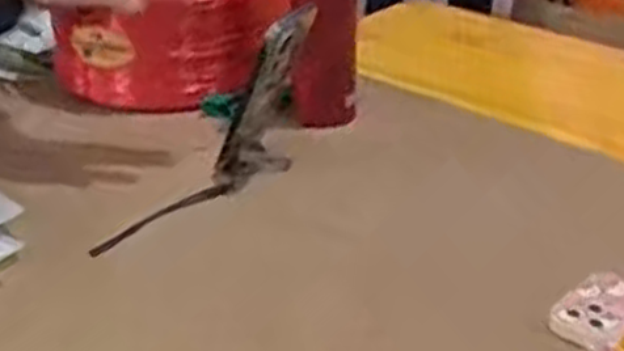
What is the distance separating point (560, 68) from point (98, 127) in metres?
0.569

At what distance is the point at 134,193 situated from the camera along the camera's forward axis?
864 millimetres

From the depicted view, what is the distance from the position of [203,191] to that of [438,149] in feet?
0.675

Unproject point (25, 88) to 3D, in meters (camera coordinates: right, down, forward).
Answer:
(-0.287, -0.087, 1.009)

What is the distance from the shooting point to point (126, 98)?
1.001 metres

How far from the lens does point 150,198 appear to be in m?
0.862

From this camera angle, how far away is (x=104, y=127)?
985 millimetres

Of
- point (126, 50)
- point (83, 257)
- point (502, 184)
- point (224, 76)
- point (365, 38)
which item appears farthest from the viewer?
point (365, 38)

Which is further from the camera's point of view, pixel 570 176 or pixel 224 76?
pixel 224 76

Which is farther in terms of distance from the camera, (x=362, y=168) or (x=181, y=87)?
(x=181, y=87)

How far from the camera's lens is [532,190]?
2.756 ft

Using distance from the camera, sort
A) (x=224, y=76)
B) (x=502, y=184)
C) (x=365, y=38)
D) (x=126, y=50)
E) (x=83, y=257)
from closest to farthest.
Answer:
(x=83, y=257) < (x=502, y=184) < (x=126, y=50) < (x=224, y=76) < (x=365, y=38)

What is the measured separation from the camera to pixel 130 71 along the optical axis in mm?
993

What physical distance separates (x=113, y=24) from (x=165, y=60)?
0.082 m

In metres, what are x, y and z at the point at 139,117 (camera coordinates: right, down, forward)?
(-0.169, -0.057, 0.993)

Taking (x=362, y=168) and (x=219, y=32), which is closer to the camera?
(x=362, y=168)

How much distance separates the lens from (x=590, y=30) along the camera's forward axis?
2.042 meters

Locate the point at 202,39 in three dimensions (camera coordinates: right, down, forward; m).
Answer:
(-0.110, -0.136, 1.015)

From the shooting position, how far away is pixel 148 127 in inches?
38.53

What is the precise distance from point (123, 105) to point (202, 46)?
0.323 feet

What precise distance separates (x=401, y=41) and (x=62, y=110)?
40.2 centimetres

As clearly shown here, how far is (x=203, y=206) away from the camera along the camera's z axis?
853 mm

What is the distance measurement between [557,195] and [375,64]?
358mm
